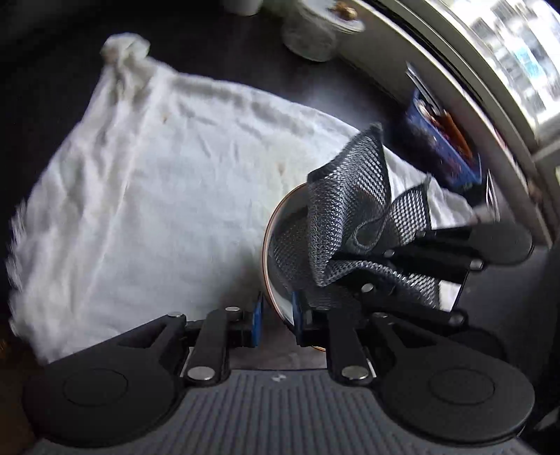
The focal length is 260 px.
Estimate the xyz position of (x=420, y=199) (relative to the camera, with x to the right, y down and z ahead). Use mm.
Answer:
(105, -25, 172)

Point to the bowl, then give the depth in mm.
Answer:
(280,245), 157 mm

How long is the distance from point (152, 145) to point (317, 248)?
0.534ft

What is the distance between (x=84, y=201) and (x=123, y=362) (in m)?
0.155

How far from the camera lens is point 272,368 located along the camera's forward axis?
0.184 meters

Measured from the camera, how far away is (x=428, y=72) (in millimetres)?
309

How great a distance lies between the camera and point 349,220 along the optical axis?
0.164 metres

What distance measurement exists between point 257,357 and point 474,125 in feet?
1.550

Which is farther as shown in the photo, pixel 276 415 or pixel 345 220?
pixel 345 220

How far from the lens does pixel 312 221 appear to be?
0.152 meters

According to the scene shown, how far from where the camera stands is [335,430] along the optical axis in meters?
0.041

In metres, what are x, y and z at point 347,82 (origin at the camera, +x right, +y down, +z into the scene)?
(0.104, -0.227, 0.338)

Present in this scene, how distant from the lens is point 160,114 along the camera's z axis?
0.685 feet

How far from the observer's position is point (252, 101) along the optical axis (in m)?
0.247

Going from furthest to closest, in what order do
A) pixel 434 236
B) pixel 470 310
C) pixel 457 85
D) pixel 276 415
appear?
pixel 457 85, pixel 434 236, pixel 470 310, pixel 276 415

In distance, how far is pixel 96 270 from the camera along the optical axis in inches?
6.11

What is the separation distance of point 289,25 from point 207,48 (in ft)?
0.406

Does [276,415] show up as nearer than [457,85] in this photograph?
Yes
